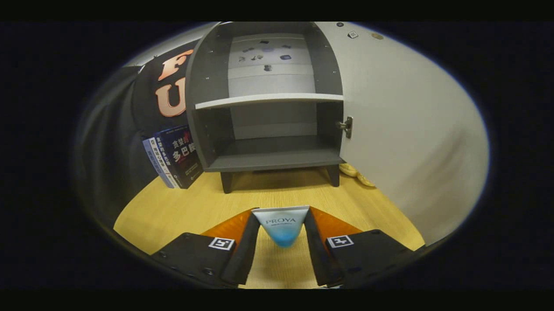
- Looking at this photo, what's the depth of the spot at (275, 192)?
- 24.9 centimetres
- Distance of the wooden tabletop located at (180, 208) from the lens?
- 20.8 centimetres
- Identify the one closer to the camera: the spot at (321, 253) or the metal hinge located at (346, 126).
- the spot at (321, 253)
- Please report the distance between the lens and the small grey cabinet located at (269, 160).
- 23.4 centimetres
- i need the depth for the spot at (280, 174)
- 30.0 centimetres
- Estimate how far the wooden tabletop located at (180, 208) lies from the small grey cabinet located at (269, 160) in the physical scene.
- 19.8 centimetres
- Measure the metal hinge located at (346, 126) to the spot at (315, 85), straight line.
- 19.5 centimetres
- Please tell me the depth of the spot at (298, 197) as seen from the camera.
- 23.5 centimetres
